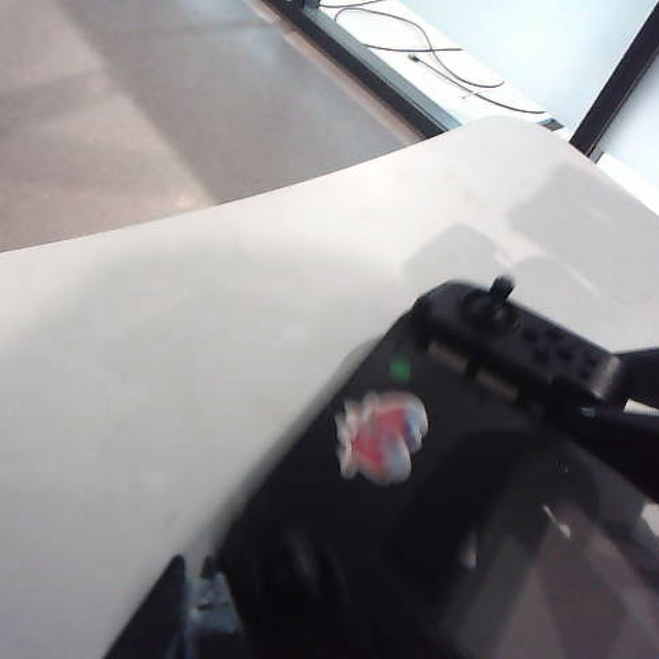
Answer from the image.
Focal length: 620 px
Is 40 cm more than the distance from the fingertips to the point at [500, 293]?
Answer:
Yep.
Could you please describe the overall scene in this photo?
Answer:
A black device with a small joystick, buttons and a red, white and blue sticker appears over a white table with a curved edge. Beyond the table there is a greyish-brown floor, and some loose cables lie near a glass panel at the top. The view is tilted, and the nearer parts are blurry.
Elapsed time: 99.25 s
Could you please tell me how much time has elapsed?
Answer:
99.25 s
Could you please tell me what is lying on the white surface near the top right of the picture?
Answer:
Some loose, dark cables are lying there.
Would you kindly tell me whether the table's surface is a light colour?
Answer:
Yes, the table's surface is white.
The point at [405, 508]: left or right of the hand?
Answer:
I'm going with right.
